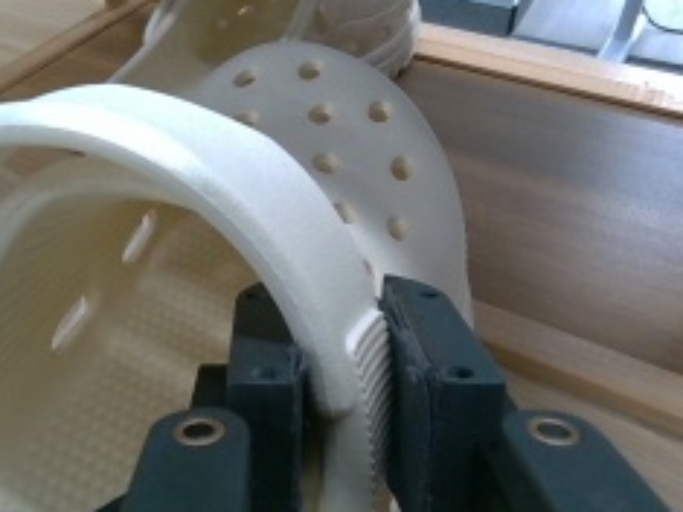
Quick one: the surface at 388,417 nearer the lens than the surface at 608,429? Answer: yes
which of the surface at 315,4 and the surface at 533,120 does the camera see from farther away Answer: surface at 533,120
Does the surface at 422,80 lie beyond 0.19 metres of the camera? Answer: yes
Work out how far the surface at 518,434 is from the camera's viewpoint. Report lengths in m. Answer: 0.072
